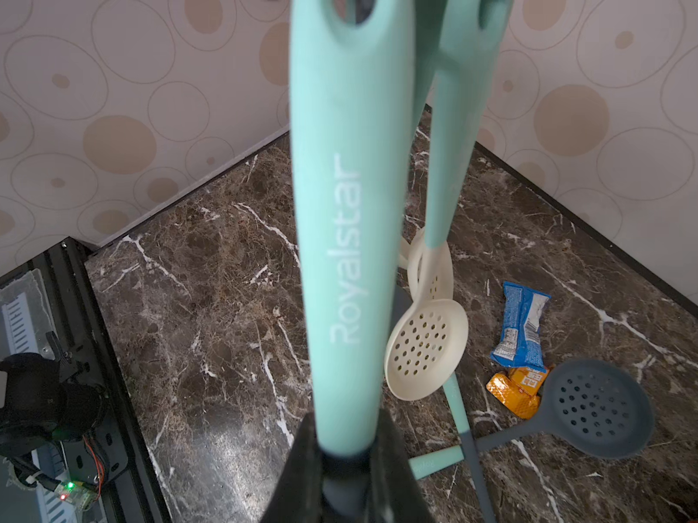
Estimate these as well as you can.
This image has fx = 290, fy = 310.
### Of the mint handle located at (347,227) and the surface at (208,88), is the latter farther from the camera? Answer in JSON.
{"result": true}

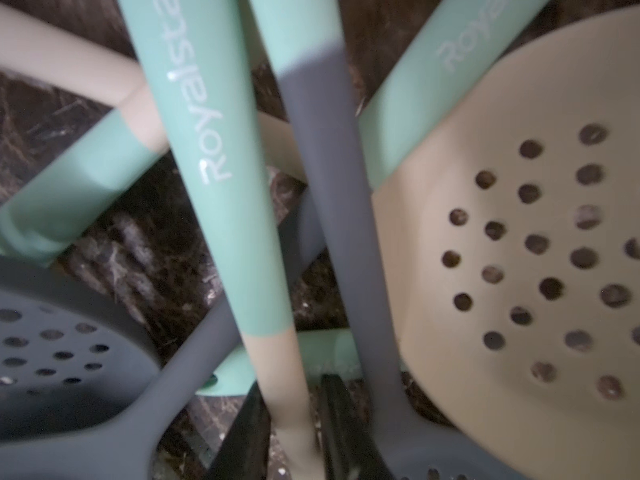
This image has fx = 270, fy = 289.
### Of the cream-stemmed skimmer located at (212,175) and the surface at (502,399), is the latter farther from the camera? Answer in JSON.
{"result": true}

